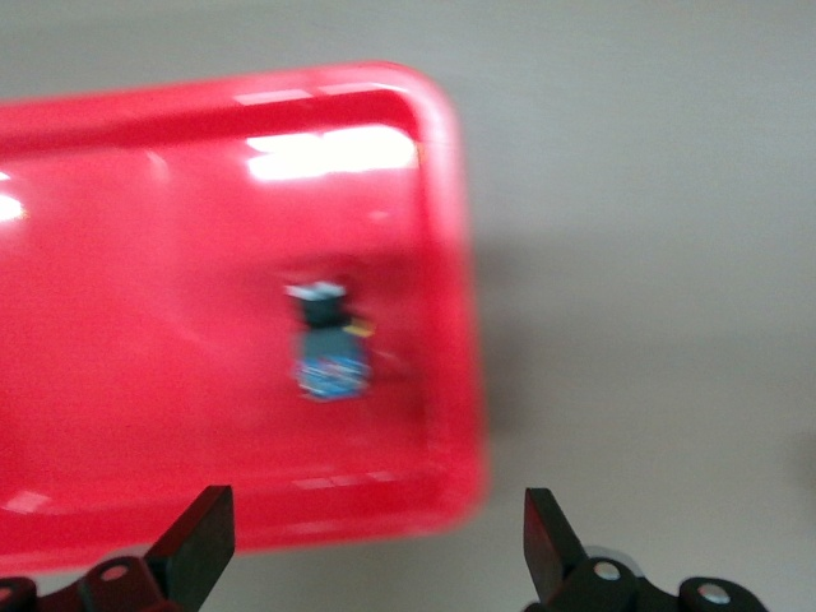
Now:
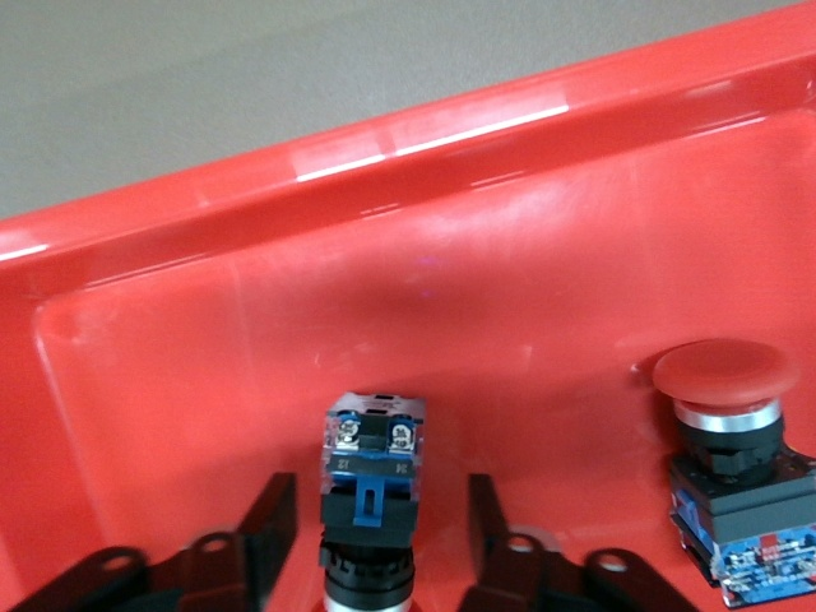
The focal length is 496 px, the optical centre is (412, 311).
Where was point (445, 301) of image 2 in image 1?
[158, 209]
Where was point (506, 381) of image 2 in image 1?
[194, 262]
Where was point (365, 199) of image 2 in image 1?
[104, 140]
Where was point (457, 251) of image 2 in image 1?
[166, 180]
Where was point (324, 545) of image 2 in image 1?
moved
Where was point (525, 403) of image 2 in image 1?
[205, 277]
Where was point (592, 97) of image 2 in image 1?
[210, 102]
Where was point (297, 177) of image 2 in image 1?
[47, 121]
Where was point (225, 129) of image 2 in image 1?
[22, 82]
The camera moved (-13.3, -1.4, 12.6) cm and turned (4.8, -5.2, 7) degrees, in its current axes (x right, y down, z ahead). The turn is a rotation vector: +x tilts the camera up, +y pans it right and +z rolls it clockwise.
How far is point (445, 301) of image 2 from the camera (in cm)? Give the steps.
Match in image 1: (158, 209)
Lens distortion: small
Without the rotation = (158, 209) rotated by (-4.8, 5.2, -7) degrees = (207, 282)
Disparity in x = 207 - 445 = -238 px
Pixels from centre = 207 - 412 = -205 px
Depth = (focal length * move right - pixels from centre * move ahead) / disparity = (496 * (-13.3) - (-205) * 12.6) / (-238) = (-6596.8 - (-2583)) / (-238) = -4013.8 / (-238) = 16.9 cm
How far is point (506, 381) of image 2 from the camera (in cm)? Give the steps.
Match in image 1: (194, 262)
Lens distortion: small
Without the rotation = (194, 262) rotated by (-4.8, 5.2, -7) degrees = (245, 328)
Disparity in x = 245 - 506 = -261 px
Pixels from centre = 245 - 412 = -167 px
Depth = (focal length * move right - pixels from centre * move ahead) / disparity = (496 * (-13.3) - (-167) * 12.6) / (-261) = (-6596.8 - (-2104.2)) / (-261) = -4492.6 / (-261) = 17.2 cm
